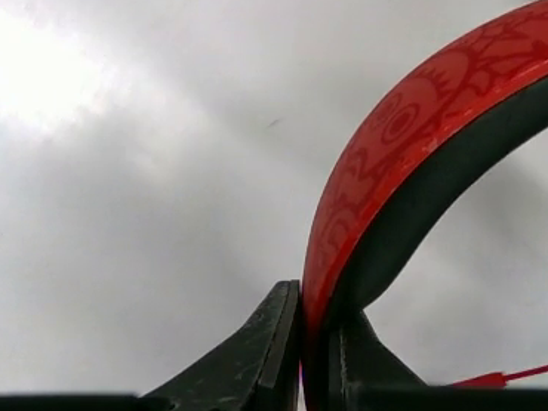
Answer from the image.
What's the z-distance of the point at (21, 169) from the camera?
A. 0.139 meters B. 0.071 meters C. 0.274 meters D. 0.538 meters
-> C
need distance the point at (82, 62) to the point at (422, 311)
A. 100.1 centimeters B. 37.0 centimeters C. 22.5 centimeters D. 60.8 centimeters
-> C
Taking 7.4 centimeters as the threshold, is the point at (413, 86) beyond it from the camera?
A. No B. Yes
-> B
